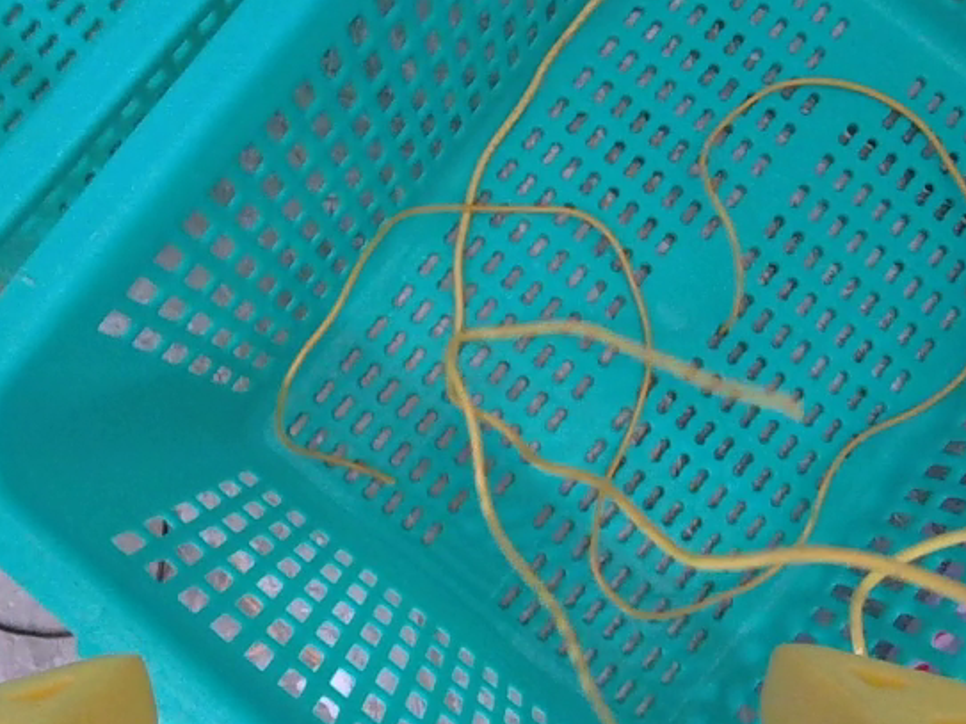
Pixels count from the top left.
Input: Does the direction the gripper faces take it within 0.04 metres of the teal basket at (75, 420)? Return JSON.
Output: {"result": false}
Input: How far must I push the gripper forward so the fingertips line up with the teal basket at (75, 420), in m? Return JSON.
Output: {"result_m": 0.085}
